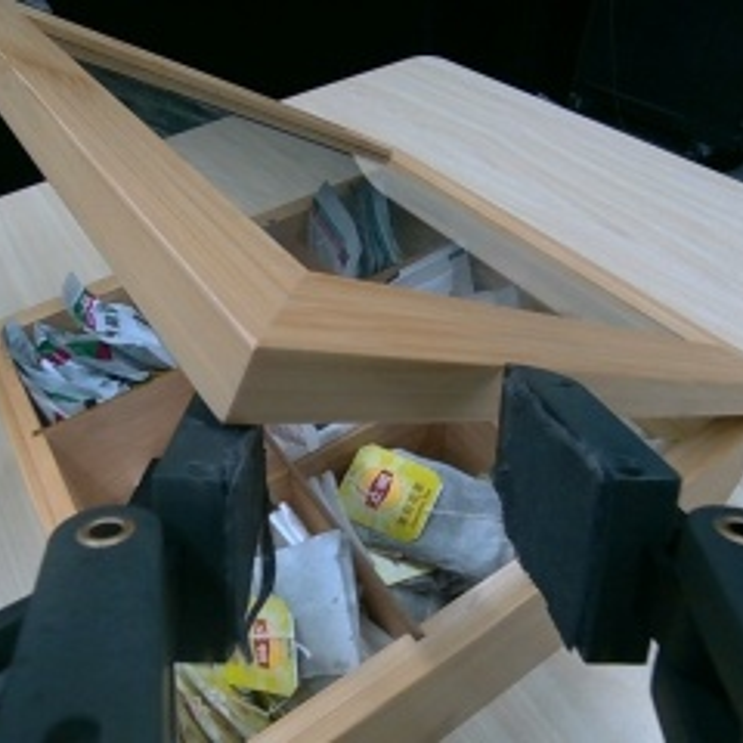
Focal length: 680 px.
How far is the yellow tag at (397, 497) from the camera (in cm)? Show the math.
Real span ≈ 3.2 cm
Edges: (345, 474), (430, 512)
Span in the image = √((430 − 345)² + (512 − 474)²) = 93 px
Depth = focal length × real span / span in the image = 680 × 3.2 / 93 = 23.4 cm
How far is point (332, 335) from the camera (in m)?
0.083
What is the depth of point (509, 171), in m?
0.506
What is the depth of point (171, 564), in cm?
6.8
